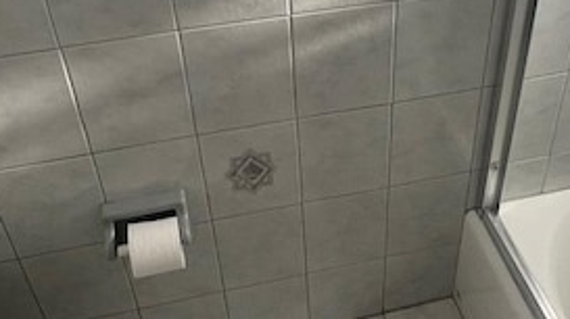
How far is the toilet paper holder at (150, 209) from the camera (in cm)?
142.4
